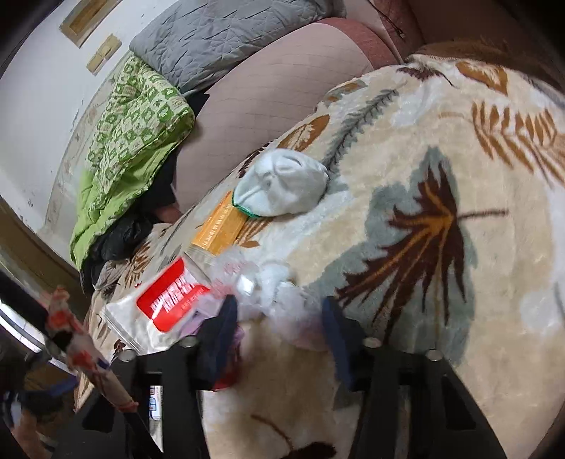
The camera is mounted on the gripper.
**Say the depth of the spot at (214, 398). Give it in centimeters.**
13.1cm

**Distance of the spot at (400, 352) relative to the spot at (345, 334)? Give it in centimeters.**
2.5cm

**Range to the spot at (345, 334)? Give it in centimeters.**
8.0cm

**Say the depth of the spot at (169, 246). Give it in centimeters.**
40.3cm

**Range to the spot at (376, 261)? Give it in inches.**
4.9in

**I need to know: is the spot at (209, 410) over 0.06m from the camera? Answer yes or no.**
yes

